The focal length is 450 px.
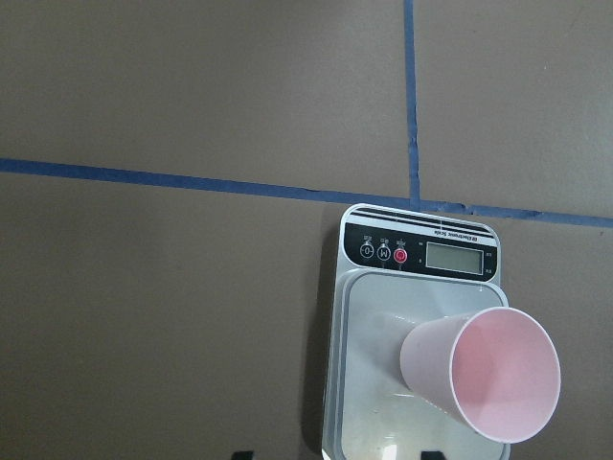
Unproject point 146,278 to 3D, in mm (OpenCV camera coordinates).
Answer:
(-120, 34, 333)

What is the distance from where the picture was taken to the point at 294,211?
14.61 inches

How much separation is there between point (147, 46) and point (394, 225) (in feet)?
0.819

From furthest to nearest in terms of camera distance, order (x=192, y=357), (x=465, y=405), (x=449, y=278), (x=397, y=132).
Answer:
(x=397, y=132), (x=449, y=278), (x=192, y=357), (x=465, y=405)

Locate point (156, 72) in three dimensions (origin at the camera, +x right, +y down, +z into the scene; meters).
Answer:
(-0.122, -0.130, 0.361)

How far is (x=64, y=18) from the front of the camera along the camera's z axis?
350 mm

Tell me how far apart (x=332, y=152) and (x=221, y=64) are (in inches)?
4.71

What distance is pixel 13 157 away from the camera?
324 millimetres

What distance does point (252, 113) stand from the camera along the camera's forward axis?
1.234 ft

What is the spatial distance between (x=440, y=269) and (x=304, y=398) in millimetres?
152

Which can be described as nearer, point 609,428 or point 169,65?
point 169,65

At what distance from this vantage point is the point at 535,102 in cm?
45.5

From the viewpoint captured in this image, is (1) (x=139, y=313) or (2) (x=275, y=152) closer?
(1) (x=139, y=313)

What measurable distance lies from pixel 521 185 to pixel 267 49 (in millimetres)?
272

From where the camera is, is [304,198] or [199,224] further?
[304,198]

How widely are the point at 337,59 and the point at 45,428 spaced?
37.0 centimetres

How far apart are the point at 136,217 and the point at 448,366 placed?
0.243 m

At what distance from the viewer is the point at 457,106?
0.429 m

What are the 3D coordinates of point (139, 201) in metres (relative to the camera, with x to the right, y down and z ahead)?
(-0.128, -0.024, 0.341)

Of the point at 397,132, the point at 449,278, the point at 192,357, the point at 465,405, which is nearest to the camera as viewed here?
the point at 465,405

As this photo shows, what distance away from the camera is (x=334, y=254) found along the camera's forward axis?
1.227 feet

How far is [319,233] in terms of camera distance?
0.373 metres

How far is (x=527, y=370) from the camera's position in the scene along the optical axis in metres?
0.290
